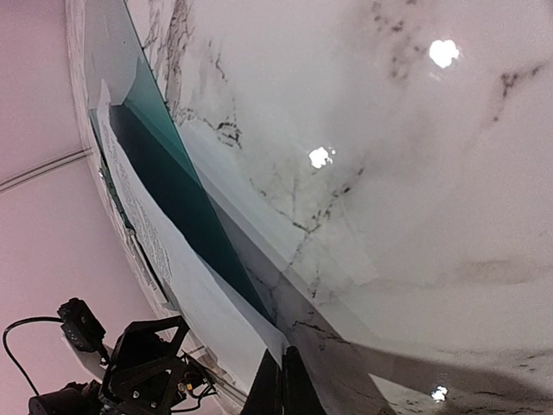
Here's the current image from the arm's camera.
Is the spot at x=314, y=193 set back farther from the camera than the spot at x=218, y=293?
=> No
Is the spot at x=158, y=306 set back farther from the camera than the spot at x=98, y=281?
=> No
Is the spot at x=169, y=171 set back farther from the camera than the spot at x=162, y=45?
=> Yes
